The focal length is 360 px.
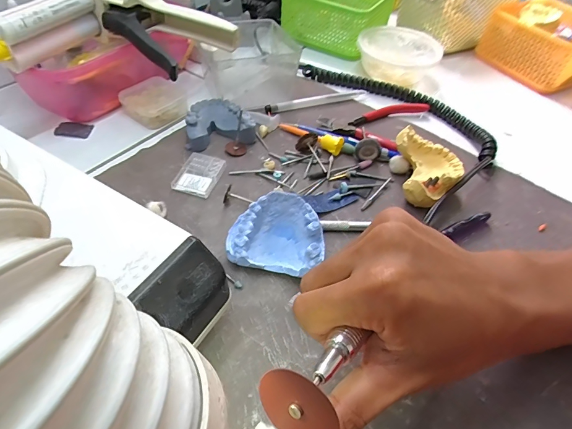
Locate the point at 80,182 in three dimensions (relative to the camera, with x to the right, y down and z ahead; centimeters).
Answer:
(-12.8, -2.0, 22.3)

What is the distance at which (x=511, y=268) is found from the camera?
0.19 meters

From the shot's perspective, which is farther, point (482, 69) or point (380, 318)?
point (482, 69)

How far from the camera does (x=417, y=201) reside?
0.31 meters

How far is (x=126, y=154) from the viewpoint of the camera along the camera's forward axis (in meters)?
0.34

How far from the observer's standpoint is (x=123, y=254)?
18.9 cm

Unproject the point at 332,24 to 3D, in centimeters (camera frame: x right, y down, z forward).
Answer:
(6.2, -25.3, 47.6)

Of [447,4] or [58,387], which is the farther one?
[447,4]

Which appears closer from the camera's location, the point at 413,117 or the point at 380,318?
the point at 380,318

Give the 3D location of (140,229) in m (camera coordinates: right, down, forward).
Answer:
(-0.082, 0.008, 0.202)

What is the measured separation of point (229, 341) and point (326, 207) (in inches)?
5.41

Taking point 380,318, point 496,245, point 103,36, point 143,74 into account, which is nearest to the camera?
point 380,318

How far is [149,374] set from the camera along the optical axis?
8.4 centimetres

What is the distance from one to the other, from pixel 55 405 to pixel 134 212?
16.2 cm

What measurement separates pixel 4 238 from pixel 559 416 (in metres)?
0.29

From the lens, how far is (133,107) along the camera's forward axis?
363mm

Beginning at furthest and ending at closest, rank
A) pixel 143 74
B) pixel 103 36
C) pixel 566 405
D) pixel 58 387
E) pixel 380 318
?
1. pixel 143 74
2. pixel 103 36
3. pixel 566 405
4. pixel 380 318
5. pixel 58 387

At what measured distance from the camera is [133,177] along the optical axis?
0.32 meters

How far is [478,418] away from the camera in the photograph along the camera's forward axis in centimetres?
21.3

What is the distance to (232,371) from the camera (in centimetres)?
22.0

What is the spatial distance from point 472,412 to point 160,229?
21.3cm

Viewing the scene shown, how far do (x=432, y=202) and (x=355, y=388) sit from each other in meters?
0.20

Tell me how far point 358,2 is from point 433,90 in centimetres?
19.4
